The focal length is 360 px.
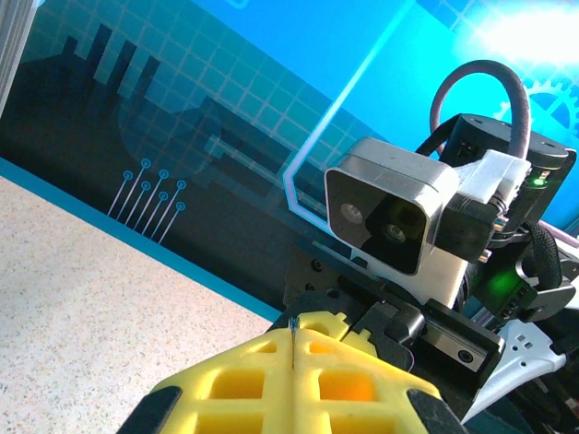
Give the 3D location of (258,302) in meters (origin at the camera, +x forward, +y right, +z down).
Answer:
(0.753, -0.065, 0.180)

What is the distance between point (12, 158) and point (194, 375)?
78.3 cm

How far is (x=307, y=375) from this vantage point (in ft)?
0.222

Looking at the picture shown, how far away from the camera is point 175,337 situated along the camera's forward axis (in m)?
0.539

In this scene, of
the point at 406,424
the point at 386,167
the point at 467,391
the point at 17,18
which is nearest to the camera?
the point at 406,424

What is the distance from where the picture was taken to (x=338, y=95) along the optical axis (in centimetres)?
60.5

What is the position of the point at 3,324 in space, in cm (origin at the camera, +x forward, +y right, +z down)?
(40.9, -33.1, 12.4)

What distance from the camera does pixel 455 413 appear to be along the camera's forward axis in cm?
14.8

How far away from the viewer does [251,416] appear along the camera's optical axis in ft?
0.191

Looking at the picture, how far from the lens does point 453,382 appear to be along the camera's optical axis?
0.153 metres

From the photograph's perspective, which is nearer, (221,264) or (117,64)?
(117,64)

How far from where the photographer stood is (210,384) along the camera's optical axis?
0.067 m

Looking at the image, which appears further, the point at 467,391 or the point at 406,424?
the point at 467,391

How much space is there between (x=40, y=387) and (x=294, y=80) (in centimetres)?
54.0

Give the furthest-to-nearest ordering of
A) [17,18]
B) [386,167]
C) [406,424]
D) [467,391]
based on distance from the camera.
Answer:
[17,18], [467,391], [386,167], [406,424]

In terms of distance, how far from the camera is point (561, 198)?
67.3cm

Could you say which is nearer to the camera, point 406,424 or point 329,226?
point 406,424

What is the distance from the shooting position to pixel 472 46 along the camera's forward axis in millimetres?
572

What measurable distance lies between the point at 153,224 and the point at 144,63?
0.293m

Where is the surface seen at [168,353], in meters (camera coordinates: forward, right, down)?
(0.509, -0.173, 0.195)

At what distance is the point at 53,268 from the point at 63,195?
8.42 inches

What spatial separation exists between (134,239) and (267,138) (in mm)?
322

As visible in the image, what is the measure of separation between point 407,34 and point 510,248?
18.15 inches
